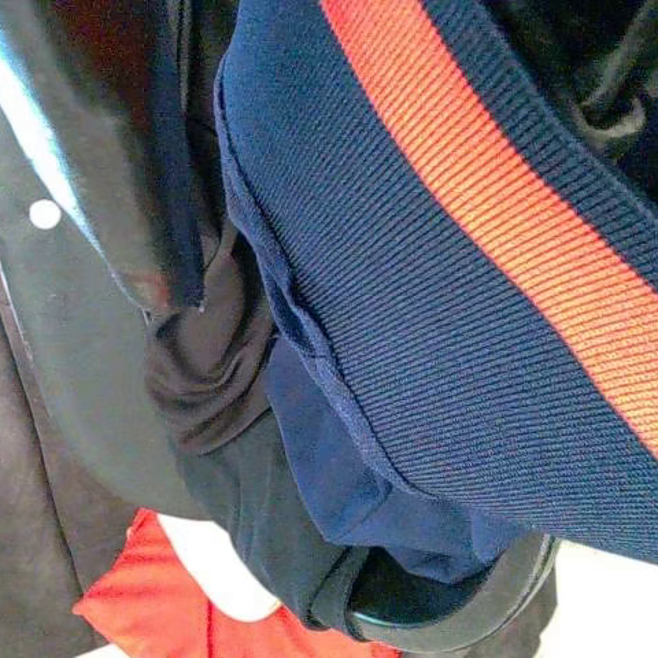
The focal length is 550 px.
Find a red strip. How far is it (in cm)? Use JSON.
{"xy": [642, 357], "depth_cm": 6.7}
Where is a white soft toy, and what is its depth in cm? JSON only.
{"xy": [243, 595], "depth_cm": 55.8}
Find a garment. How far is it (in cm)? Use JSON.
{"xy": [490, 302], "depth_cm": 7.7}
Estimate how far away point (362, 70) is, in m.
0.074
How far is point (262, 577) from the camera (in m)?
0.273
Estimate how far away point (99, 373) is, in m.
0.372
